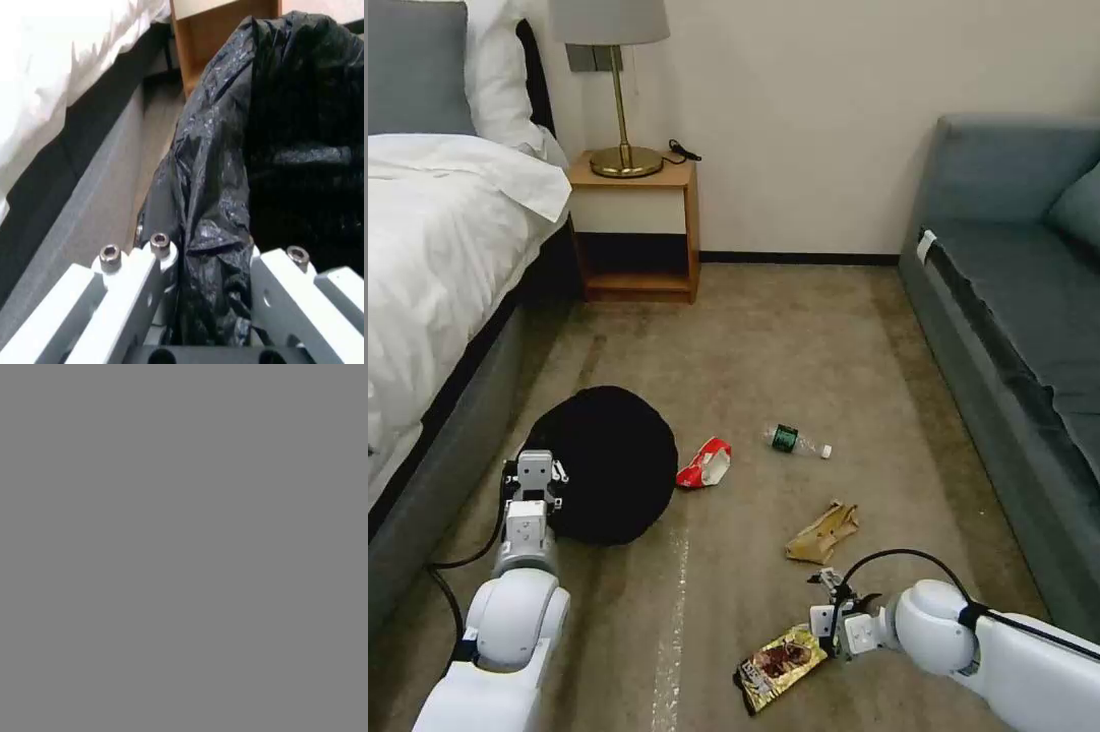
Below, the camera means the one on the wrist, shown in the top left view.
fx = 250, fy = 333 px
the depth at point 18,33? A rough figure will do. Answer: About 11 in
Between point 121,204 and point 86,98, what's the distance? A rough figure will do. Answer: About 8 in
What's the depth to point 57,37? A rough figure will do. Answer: About 13 in
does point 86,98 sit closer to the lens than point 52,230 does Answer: No
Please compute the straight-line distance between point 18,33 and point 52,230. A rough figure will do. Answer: About 9 in
